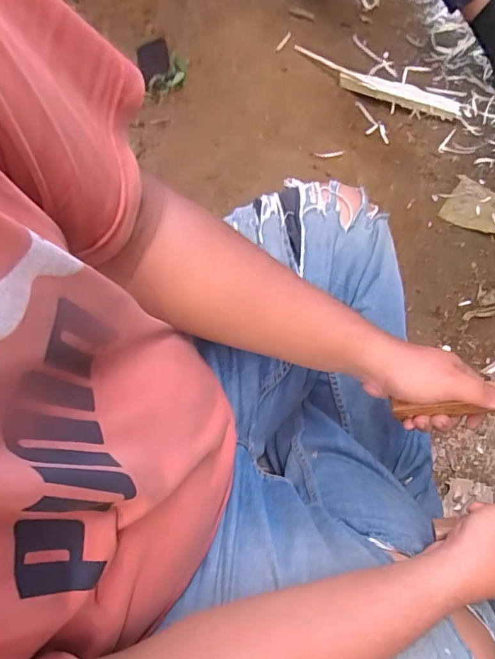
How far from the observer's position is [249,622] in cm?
29.2

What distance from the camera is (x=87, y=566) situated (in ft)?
0.920

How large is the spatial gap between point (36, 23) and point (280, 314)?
8.94 inches

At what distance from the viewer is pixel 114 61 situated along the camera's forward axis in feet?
1.274

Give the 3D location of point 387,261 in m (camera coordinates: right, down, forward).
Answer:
(0.185, -0.075, 0.605)

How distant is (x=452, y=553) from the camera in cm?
31.1

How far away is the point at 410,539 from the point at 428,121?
0.957 m

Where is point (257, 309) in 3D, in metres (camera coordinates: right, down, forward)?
(0.016, -0.008, 0.434)

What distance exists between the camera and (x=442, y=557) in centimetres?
31.1

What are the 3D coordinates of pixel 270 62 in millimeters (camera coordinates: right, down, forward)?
(80, -534, 1198)

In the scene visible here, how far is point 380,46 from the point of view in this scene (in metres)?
1.248

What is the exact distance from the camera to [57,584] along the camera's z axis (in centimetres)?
26.3

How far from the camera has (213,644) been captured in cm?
28.1

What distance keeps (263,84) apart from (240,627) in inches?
43.30

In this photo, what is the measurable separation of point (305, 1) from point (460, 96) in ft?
1.485

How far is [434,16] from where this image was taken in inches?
50.00

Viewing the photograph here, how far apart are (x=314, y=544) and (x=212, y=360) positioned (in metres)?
0.216
